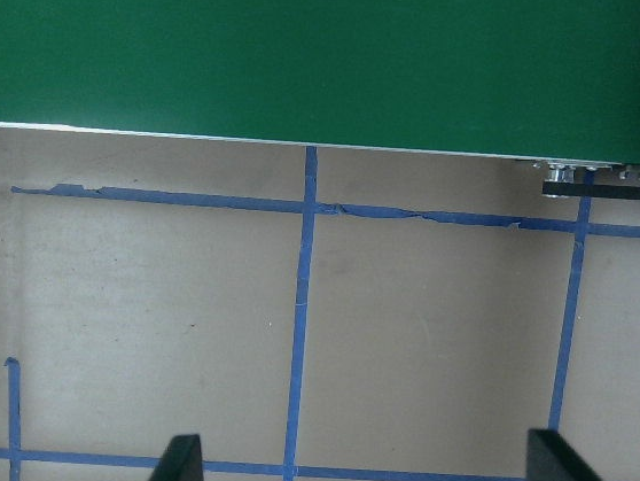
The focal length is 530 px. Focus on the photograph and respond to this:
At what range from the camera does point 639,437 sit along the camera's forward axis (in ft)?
1.61

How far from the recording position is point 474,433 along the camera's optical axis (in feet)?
1.59

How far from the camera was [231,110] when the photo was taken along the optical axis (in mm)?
372

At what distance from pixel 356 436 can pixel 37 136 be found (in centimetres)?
37.8

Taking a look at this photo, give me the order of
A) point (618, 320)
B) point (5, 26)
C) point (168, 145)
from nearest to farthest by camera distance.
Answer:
point (5, 26) → point (168, 145) → point (618, 320)

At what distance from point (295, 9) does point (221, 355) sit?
28.7 cm

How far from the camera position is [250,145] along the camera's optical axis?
1.464ft

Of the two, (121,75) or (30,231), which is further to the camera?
(30,231)

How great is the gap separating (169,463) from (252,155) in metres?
0.34

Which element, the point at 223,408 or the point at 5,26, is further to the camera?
the point at 223,408

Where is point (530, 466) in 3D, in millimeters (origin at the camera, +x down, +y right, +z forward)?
(61, 57, 141)

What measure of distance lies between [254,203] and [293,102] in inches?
4.30

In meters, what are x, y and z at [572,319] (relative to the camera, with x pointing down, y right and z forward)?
(0.071, 0.226, 0.474)

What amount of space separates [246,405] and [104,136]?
26.2 centimetres

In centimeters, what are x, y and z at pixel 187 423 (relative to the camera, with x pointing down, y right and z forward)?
(16.5, -12.0, 47.7)

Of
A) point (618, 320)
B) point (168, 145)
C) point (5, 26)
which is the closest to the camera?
point (5, 26)

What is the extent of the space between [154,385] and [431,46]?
0.36 m

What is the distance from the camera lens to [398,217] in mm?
458

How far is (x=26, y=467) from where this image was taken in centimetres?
47.7

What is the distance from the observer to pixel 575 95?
37.8 centimetres

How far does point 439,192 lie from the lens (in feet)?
1.50

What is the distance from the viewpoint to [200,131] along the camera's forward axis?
37.2 cm
